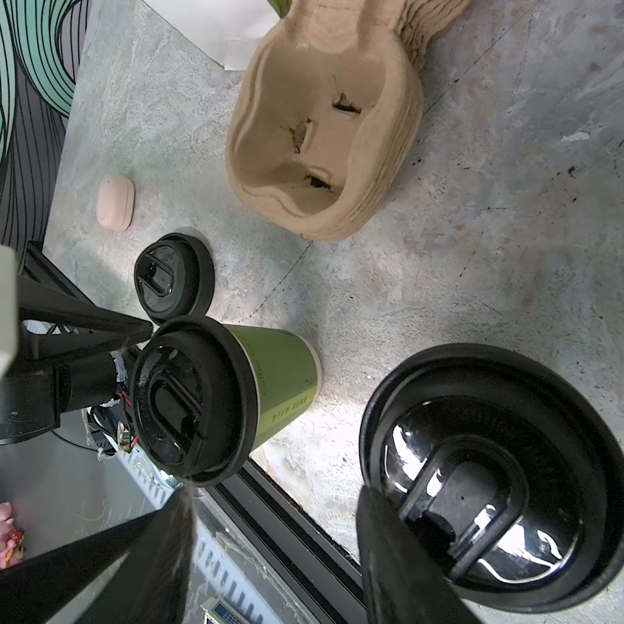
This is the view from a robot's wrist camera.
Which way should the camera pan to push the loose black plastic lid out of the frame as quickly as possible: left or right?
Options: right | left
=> right
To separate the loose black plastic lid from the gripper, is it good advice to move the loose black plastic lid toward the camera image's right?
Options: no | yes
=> no
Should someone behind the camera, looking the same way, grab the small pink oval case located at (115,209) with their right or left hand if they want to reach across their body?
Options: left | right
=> right
